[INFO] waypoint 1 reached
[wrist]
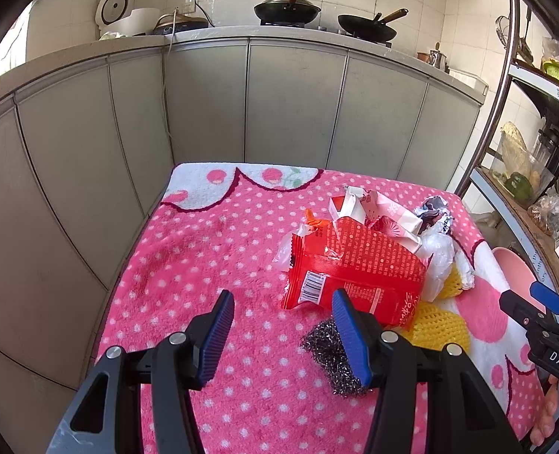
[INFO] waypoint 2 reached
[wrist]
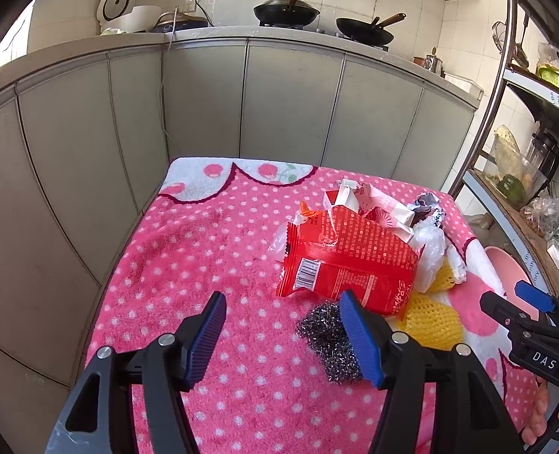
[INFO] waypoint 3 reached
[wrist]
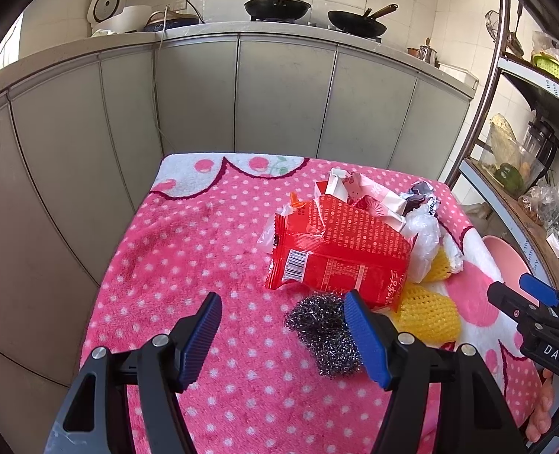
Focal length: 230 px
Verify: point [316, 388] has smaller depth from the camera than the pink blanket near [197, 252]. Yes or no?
Yes
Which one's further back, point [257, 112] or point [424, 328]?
Point [257, 112]
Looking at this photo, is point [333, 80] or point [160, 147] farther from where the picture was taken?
Point [160, 147]
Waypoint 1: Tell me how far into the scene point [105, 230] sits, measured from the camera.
0.585m
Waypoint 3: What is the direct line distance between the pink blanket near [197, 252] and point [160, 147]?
1.022m
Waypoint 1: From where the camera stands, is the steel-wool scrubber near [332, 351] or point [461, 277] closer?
The steel-wool scrubber near [332, 351]
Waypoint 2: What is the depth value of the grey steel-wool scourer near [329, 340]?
0.153m
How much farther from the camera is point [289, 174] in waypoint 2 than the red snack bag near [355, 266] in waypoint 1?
0.179m
